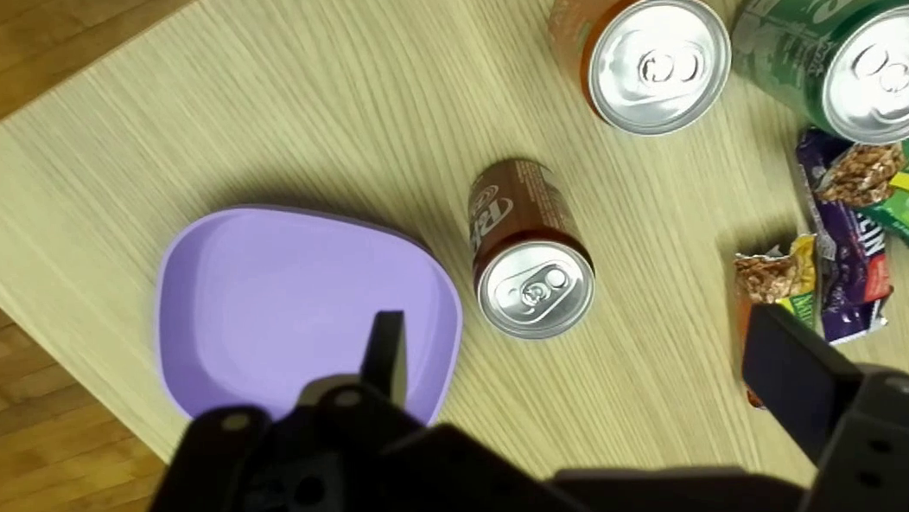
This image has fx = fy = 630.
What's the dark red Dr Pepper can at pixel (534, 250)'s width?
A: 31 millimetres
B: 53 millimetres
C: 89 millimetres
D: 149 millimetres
B
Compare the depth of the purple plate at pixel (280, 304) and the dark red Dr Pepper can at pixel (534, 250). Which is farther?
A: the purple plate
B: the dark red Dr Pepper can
A
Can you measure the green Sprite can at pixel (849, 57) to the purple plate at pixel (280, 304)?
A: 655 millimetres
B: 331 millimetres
B
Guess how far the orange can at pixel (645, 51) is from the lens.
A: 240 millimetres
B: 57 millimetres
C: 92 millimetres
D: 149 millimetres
A
